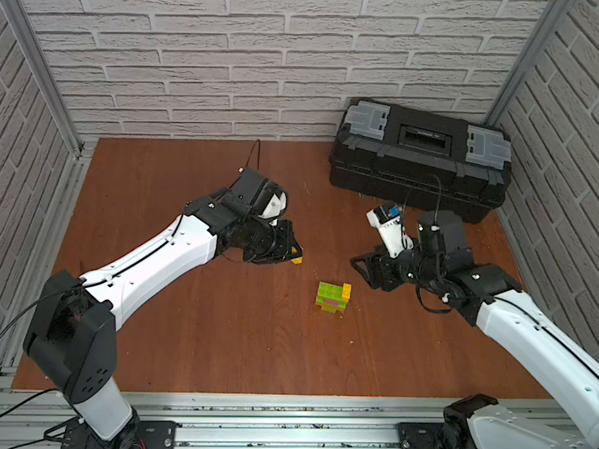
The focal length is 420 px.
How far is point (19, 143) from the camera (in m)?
0.977
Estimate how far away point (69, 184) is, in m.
1.187
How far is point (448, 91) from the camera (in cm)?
112.9
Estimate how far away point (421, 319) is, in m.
0.911
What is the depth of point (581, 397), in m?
0.441
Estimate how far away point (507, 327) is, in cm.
52.1
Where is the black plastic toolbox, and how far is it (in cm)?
(378, 147), 99.8 cm
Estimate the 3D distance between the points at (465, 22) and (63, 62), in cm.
97.4
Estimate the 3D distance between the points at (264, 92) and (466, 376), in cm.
80.5
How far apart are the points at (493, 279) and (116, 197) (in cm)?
89.2
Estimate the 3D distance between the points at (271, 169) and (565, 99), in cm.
70.1
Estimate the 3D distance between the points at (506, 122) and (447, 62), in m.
0.251
